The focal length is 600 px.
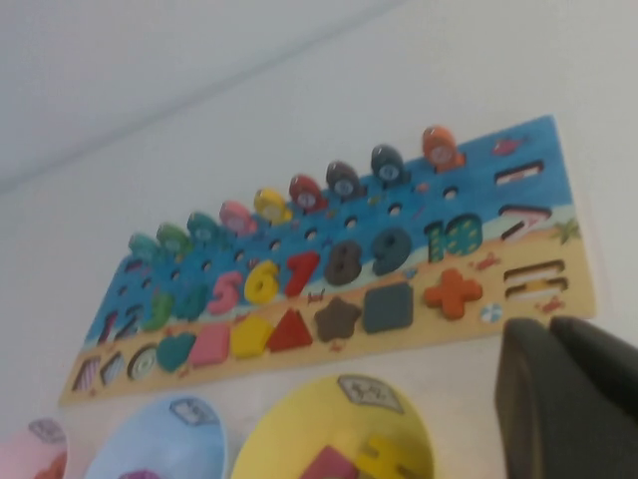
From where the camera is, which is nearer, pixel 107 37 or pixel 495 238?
pixel 495 238

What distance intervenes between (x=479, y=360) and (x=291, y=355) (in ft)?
0.442

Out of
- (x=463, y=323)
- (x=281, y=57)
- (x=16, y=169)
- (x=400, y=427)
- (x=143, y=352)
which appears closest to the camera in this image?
(x=400, y=427)

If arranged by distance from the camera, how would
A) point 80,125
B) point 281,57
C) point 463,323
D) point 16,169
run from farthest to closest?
point 16,169, point 80,125, point 281,57, point 463,323

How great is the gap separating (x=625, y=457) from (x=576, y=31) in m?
0.491

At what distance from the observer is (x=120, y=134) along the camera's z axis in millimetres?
885

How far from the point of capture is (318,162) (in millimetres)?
569

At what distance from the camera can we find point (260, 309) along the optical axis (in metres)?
0.473

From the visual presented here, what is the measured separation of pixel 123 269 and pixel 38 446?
0.208 m

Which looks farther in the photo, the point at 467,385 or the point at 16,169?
the point at 16,169

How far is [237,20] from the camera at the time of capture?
719 mm

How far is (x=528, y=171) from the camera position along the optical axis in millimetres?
413

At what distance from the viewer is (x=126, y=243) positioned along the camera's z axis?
67.6cm

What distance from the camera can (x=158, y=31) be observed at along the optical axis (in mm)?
742

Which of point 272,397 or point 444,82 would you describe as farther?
point 444,82

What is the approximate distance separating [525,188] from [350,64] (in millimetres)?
313

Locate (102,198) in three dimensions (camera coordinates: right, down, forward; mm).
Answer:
(-273, -64, 792)

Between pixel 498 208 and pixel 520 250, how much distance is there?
0.043 metres

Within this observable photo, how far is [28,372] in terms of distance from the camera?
61.5cm

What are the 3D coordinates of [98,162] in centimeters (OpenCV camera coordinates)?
(-31.0, -12.3, 88.2)

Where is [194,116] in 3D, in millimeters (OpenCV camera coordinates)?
(-153, -172, 797)

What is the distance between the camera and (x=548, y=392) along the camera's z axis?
3.39 inches

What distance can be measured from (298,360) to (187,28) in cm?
48.8
